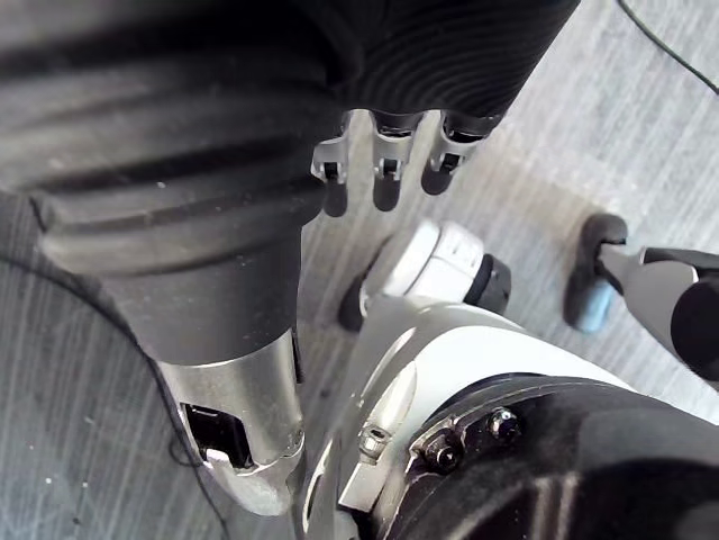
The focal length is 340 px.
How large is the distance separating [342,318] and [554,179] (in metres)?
0.438

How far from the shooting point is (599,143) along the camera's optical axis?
1.832 feet

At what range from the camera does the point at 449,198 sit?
0.591 m

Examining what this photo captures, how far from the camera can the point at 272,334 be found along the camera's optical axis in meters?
0.066

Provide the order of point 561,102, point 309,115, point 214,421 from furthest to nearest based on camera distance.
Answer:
point 561,102 > point 214,421 > point 309,115

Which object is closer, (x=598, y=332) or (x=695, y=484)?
(x=695, y=484)

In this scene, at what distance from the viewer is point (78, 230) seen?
47 mm

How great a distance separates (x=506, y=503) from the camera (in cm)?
8.6

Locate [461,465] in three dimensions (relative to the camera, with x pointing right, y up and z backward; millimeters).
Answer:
(34, -56, -105)

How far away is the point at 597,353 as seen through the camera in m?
0.619

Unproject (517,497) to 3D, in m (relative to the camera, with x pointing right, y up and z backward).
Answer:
(0.042, -0.054, -0.086)

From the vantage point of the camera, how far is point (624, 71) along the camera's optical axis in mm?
537

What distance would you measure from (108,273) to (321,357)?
2.062 ft

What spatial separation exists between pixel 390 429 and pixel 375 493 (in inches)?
0.96

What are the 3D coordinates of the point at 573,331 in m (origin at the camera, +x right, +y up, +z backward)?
(0.402, -0.086, -0.615)

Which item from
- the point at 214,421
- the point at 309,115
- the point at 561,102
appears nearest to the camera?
the point at 309,115

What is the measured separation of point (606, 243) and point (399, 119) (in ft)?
1.967

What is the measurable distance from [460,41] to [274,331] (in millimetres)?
71

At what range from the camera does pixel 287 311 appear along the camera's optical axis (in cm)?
6.7

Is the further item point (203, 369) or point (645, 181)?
point (645, 181)

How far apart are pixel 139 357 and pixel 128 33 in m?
0.799

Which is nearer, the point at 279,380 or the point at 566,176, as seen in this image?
the point at 279,380

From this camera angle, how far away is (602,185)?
569 millimetres
